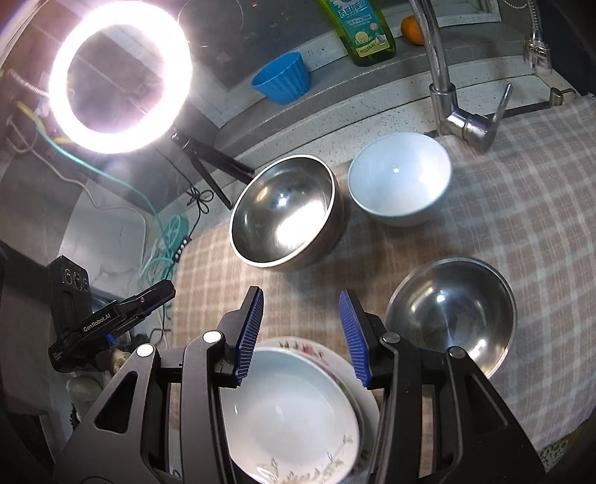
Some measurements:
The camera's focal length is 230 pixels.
Please tell me whether the point at <253, 152> or the floral-rimmed white plate at pixel <368, 401> is farther from the camera. Answer: point at <253, 152>
the depth at the point at <129, 319> (m)? Answer: 0.170
How far from the camera would you say the point at <128, 202> is (m)? Answer: 0.576
What's the additional depth of the point at <231, 224> compared with the point at <408, 360> (m)? Answer: 0.226
In terms of depth, which comes first from the camera: the point at <196, 360> or the point at <352, 410>? Answer: point at <196, 360>
